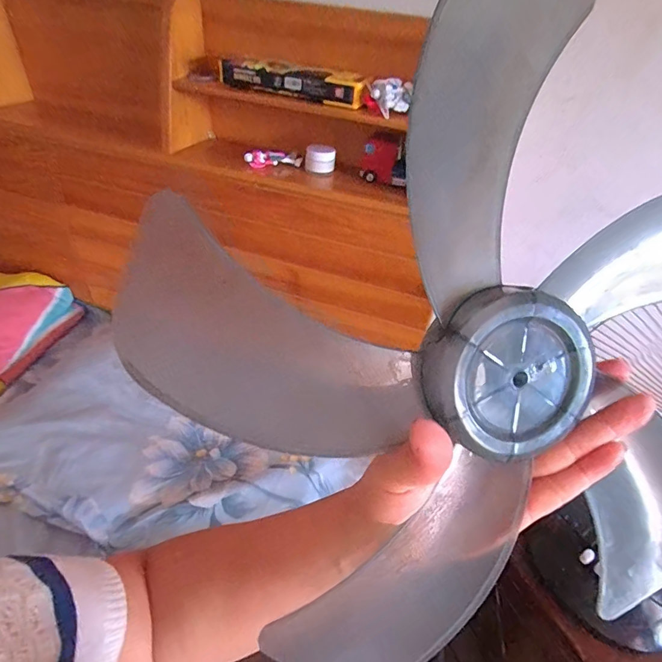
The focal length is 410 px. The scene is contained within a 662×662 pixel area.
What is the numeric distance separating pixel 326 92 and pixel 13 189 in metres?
0.772

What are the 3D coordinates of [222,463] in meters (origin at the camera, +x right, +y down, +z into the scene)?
(-0.176, 0.216, 0.671)

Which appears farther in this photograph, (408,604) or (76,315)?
(76,315)

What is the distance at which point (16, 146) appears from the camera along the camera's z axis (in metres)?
0.846

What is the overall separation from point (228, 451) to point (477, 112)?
63.1 cm

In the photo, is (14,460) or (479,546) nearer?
(479,546)

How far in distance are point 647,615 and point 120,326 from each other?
1.009m

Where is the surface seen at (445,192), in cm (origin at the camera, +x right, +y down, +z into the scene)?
(5.3, -6.4, 19.0)

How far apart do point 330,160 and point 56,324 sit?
0.728m

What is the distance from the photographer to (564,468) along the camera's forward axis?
21.2cm

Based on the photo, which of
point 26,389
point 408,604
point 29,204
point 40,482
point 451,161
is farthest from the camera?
point 29,204

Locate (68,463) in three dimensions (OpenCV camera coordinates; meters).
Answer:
(-0.421, 0.212, 0.662)

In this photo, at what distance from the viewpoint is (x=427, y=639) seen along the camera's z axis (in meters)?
0.214

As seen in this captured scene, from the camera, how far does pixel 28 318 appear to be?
2.888ft

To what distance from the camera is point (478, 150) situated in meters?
0.196

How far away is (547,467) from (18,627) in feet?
0.901

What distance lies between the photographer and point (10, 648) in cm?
19.4

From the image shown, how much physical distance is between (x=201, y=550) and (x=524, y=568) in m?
0.481

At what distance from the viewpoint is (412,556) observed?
0.700ft

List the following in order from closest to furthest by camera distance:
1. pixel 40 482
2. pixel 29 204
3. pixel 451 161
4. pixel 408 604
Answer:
pixel 451 161 → pixel 408 604 → pixel 40 482 → pixel 29 204

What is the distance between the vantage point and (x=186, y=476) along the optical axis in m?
0.666

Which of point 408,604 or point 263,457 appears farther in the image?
point 263,457

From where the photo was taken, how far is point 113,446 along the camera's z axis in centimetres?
68.1
